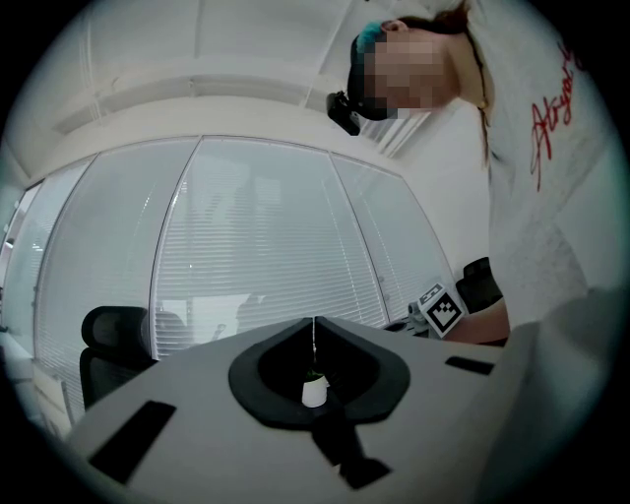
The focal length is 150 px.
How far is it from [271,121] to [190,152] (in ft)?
2.866

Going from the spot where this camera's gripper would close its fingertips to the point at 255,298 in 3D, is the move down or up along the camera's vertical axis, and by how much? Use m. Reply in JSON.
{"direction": "down", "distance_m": 0.150}

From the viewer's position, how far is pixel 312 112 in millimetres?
1612

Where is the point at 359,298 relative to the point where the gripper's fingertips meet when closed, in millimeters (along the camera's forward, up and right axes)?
(631, -207, 232)

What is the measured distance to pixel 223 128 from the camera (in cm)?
92.5

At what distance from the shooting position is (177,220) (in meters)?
0.556

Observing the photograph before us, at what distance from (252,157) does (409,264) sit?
1374 mm

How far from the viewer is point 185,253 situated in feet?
1.721

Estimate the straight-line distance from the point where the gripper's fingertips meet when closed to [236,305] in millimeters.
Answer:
555

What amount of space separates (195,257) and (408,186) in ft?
7.078

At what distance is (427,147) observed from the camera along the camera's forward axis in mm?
1427

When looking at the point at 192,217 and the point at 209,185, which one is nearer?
the point at 192,217

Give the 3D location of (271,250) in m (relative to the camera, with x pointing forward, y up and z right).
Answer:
(0.683, -0.005, -0.203)

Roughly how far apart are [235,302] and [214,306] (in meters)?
0.088

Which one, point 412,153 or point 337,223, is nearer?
point 337,223

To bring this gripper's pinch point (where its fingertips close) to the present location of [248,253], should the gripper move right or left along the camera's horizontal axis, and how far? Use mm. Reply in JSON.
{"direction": "left", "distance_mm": 304}

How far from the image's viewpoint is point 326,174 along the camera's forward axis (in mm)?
1083

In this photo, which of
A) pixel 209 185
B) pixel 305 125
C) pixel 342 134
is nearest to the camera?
pixel 209 185

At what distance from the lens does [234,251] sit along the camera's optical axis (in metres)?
0.616

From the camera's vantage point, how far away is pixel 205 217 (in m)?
0.620

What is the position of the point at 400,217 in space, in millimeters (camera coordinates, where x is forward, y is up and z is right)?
(1208, 292, 770)

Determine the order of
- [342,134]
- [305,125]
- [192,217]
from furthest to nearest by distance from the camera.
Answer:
1. [342,134]
2. [305,125]
3. [192,217]

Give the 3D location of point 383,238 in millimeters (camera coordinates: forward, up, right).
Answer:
(1001, 77, 493)

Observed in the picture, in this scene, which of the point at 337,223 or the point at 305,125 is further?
the point at 305,125

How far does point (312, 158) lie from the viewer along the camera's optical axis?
3.671ft

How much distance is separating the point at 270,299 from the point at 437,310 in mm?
566

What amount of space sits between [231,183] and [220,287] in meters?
0.588
